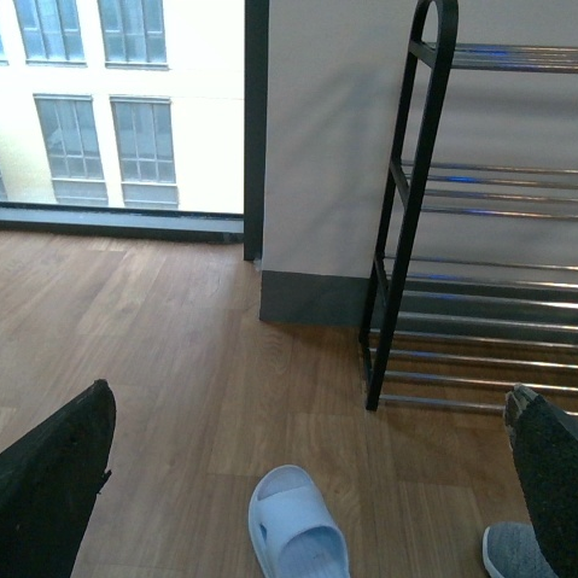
fingertip distance (the slipper) (centimeters): 5.2
gap fingertips the rack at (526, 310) (centimeters): 4.6
